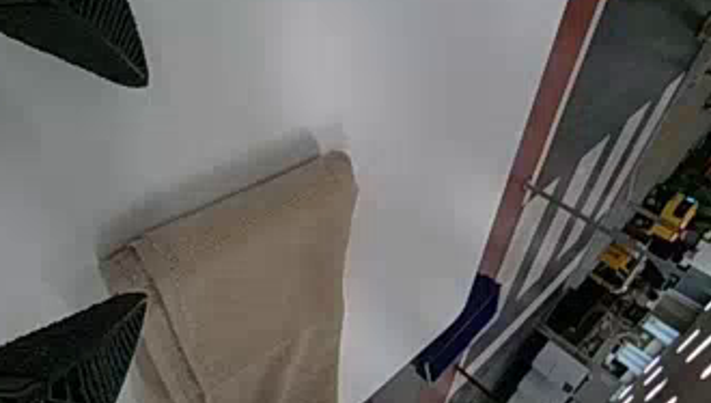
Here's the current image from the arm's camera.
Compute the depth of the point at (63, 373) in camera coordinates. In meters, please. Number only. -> 0.14
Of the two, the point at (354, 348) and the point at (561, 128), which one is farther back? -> point at (561, 128)
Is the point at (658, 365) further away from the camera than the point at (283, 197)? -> Yes.
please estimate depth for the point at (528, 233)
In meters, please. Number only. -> 4.32
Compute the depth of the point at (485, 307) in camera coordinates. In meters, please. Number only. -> 2.31
